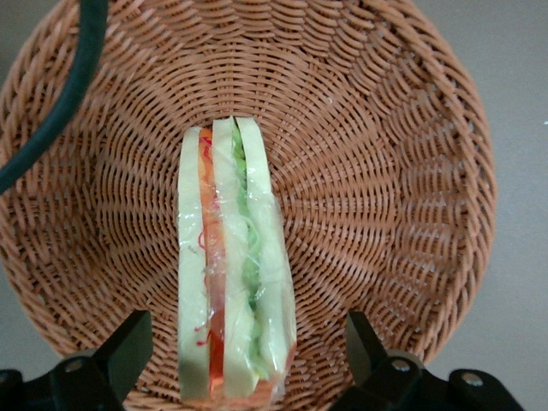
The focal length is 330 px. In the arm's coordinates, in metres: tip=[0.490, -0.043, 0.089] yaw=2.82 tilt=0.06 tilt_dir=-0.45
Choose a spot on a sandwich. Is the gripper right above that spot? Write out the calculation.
Sandwich: pixel (234, 266)
Spot straight below the gripper: (251, 316)
Gap right in the picture ≈ -0.007 m
Gap up in the picture ≈ 0.029 m
Picture right, in the arm's axes = (cos(yaw), sin(yaw)) = (cos(2.82), sin(2.82)) = (-0.949, 0.316)
Picture up, in the arm's axes = (-sin(yaw), cos(yaw)) = (-0.316, -0.949)
Move = gap right × picture right + gap up × picture up = -0.007 × (-0.949, 0.316) + 0.029 × (-0.316, -0.949) = (-0.003, -0.030) m
Goal = tip + move = (0.490, -0.043) + (-0.003, -0.030) = (0.487, -0.073) m
Length of the move = √((-0.003)² + (-0.030)²) = 0.030 m
Lined up (within 0.02 m)? 0.030 ≥ 0.02, so no
